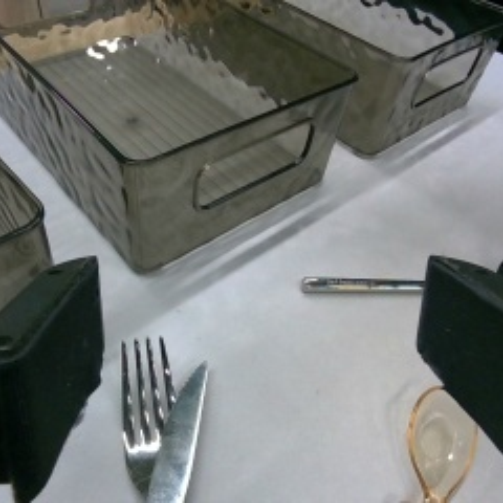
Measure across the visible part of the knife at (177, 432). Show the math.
True span ≈ 1.5 cm
Edge pixels: (164, 429), (199, 437)
Apparent span = √((199 - 164)² + (437 - 429)²) = 36 px
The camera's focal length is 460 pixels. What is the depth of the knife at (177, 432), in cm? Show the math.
Depth = focal length · true span / apparent span = 460 · 1.5 / 36 = 19.2 cm
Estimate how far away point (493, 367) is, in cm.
7.8
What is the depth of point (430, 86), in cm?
32.6
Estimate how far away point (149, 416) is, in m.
0.192
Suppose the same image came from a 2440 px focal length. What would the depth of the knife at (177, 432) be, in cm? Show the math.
Depth = focal length · true span / apparent span = 2440 · 1.5 / 36 = 101.7 cm
